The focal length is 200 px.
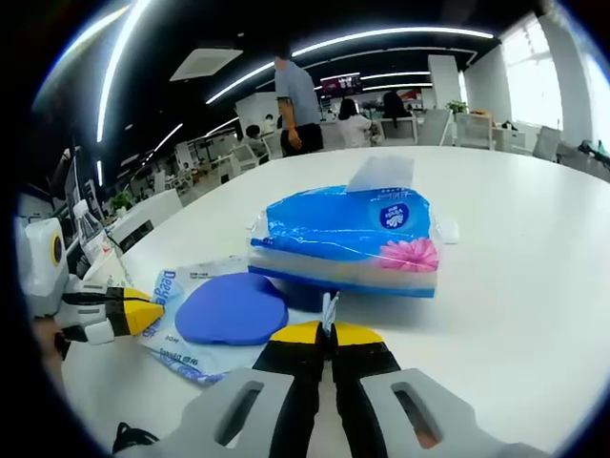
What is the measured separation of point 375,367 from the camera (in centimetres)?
6.3

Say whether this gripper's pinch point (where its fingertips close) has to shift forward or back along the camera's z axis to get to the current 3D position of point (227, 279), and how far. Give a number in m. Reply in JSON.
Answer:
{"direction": "forward", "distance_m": 0.049}

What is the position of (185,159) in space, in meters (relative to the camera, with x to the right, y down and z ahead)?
(-3.780, -2.057, 4.442)

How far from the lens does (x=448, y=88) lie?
3452 millimetres

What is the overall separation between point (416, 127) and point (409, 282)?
7.934 feet

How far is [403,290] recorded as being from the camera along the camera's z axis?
0.113m

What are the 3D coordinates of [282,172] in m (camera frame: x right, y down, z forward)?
(-0.125, -0.201, 0.633)

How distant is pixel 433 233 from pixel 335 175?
37.5 centimetres

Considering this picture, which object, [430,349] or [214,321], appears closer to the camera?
[430,349]

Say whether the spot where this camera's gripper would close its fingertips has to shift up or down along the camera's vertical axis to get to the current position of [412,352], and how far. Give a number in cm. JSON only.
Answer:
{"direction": "down", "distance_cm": 2.0}

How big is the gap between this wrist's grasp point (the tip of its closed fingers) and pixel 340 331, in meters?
0.033

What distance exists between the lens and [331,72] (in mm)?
4185

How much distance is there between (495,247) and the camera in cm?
15.3

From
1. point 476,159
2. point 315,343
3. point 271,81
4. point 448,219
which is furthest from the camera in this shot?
point 271,81

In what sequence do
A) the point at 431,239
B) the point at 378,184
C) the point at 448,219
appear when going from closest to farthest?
the point at 431,239 → the point at 378,184 → the point at 448,219

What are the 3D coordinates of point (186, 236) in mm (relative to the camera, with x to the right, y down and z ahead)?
(-280, 5, 354)

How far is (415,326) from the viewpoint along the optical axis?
0.389ft

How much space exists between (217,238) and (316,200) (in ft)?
0.755

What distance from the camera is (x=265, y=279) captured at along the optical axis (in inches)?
6.67

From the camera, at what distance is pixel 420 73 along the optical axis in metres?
3.712

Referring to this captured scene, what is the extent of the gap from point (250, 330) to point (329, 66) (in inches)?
238.64

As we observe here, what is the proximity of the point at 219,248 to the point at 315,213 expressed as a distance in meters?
0.195

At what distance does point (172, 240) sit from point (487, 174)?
714mm

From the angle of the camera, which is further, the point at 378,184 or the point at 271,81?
the point at 271,81

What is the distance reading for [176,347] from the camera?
11.9 cm

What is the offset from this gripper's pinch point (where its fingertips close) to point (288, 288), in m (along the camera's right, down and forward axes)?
(-0.038, -0.010, 0.032)
